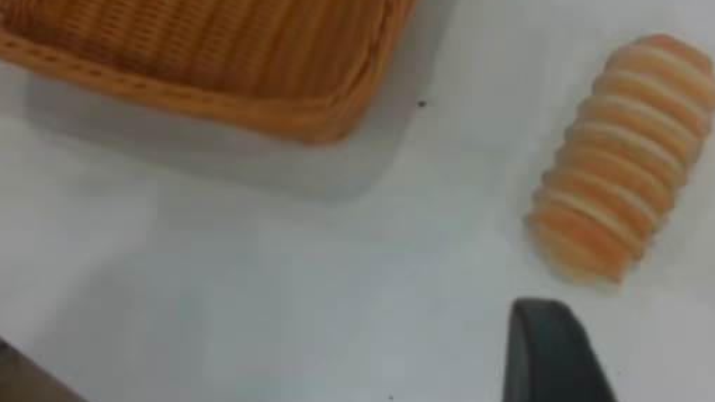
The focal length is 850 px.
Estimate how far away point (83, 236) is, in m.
0.496
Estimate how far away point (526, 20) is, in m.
0.527
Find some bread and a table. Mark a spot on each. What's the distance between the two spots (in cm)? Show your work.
Bread: at (624, 156), depth ~ 42.9 cm
Table: at (299, 267), depth ~ 47.0 cm
Difference across the image ~ 17.4 cm
Depth difference = 47.0 - 42.9 = 4.1 cm
Total distance = sqrt(difference across the image**2 + depth difference**2) = sqrt(17.4**2 + 4.1**2) = 17.9 cm
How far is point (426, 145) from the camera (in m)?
0.495
